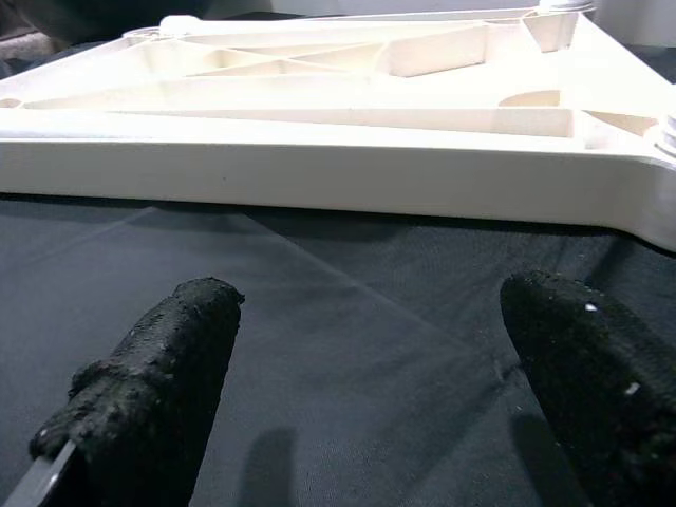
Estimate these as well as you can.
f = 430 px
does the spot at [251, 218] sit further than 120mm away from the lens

yes

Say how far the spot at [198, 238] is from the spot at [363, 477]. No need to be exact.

136mm

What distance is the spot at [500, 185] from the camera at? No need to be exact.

174mm

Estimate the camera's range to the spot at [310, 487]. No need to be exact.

115mm

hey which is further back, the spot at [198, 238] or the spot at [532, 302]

the spot at [198, 238]

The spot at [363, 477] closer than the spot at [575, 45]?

yes

